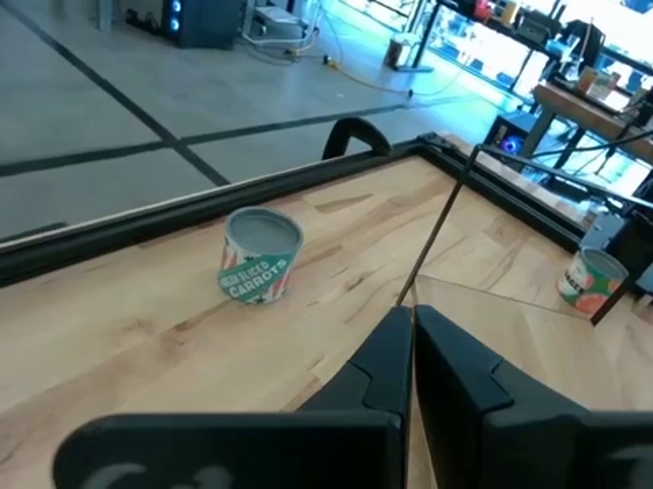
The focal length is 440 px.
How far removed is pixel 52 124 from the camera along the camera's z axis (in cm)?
209.2

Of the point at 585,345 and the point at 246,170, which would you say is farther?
the point at 246,170

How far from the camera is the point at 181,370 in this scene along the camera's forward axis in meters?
0.321

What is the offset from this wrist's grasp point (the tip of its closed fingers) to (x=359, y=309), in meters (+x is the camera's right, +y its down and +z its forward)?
(0.011, 0.041, 0.310)

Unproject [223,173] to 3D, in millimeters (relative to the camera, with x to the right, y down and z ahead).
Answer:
(-484, -342, 2171)

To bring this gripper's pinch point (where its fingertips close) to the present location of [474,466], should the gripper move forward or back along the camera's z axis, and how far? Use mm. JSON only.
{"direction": "back", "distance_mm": 47}

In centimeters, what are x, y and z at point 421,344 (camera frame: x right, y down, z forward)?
(1.9, 2.0, 8.5)

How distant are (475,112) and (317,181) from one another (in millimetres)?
4043

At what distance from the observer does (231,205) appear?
476 mm

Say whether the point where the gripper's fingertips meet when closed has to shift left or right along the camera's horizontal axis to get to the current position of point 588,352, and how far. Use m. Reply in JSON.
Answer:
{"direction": "right", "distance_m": 0.225}

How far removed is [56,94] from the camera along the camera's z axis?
2307mm

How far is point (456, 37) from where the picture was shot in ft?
14.659

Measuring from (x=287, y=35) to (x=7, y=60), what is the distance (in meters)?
2.226

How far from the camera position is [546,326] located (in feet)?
1.314

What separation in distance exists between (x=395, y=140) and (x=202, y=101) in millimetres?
1262

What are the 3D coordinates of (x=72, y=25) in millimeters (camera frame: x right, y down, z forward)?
(-1650, -1440, 3054)

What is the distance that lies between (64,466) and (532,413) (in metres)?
0.051

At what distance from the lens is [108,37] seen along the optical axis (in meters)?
3.067

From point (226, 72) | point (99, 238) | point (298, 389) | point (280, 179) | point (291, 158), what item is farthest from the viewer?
point (226, 72)

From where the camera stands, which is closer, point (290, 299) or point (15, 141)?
point (290, 299)

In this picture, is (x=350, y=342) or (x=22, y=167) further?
(x=22, y=167)

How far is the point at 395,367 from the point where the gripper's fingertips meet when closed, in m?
0.038

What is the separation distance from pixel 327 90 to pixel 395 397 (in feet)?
11.904

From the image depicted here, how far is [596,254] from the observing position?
0.536 meters

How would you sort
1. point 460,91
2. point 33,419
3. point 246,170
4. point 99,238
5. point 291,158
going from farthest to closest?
1. point 460,91
2. point 291,158
3. point 246,170
4. point 99,238
5. point 33,419

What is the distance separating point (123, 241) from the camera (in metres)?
0.396

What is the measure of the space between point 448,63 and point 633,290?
181.40 inches
